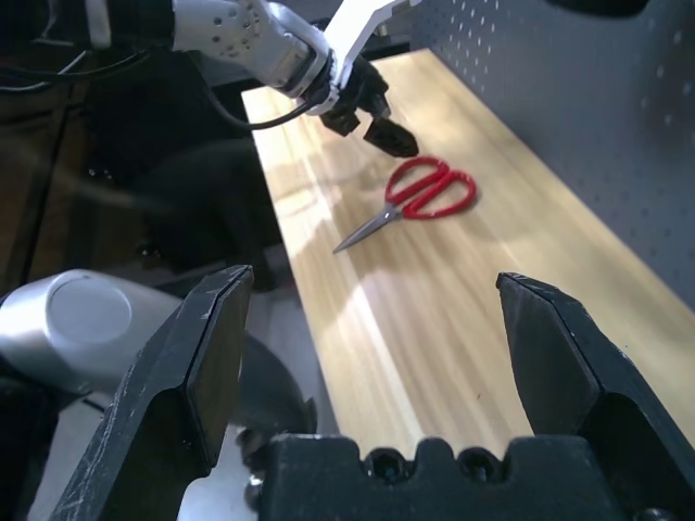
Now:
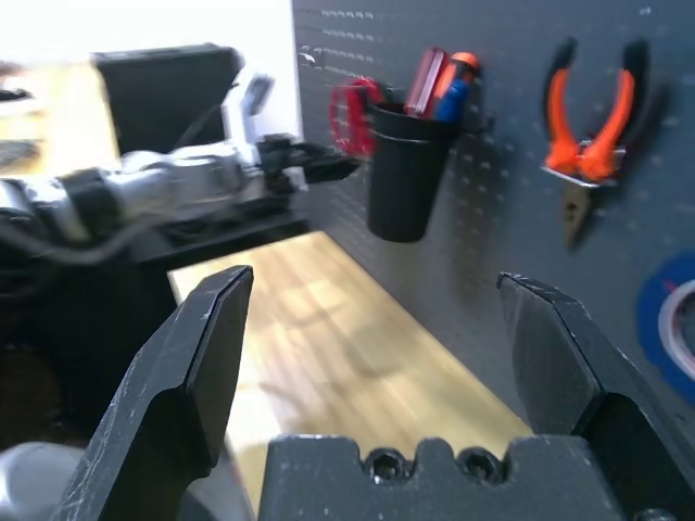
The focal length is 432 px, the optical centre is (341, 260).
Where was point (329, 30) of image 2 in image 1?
out of view
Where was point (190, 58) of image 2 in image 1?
out of view
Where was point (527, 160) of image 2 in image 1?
out of view
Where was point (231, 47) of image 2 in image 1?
out of view
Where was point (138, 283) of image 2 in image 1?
[211, 112]
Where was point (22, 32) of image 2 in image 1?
out of view
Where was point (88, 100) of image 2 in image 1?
out of view
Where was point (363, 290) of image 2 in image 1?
[481, 128]
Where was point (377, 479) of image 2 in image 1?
on the gripper
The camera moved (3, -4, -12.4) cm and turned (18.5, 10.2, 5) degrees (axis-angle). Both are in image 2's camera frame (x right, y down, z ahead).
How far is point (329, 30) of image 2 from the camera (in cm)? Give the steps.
Same point in image 1: out of view, so can't triangulate
Depth by eye ≈ 61.0 cm
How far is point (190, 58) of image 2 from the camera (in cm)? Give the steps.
Same point in image 1: out of view, so can't triangulate
Depth by eye ≈ 143.3 cm
